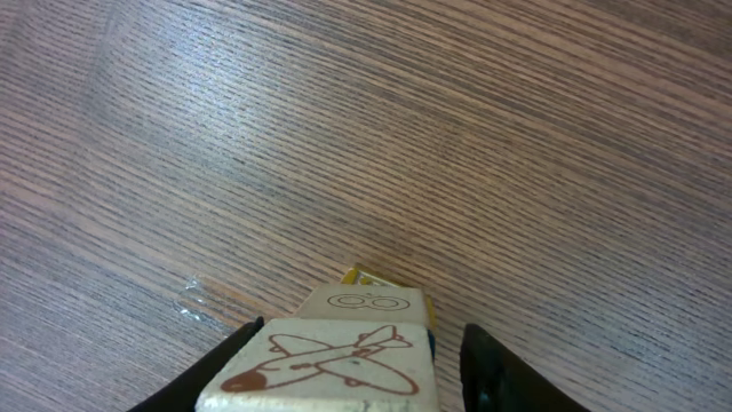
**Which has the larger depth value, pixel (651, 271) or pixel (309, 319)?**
pixel (651, 271)

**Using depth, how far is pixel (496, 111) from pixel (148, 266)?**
~5.6 in

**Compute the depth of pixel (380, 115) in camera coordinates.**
~5.2 in

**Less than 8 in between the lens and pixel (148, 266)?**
yes

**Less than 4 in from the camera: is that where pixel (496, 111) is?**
no

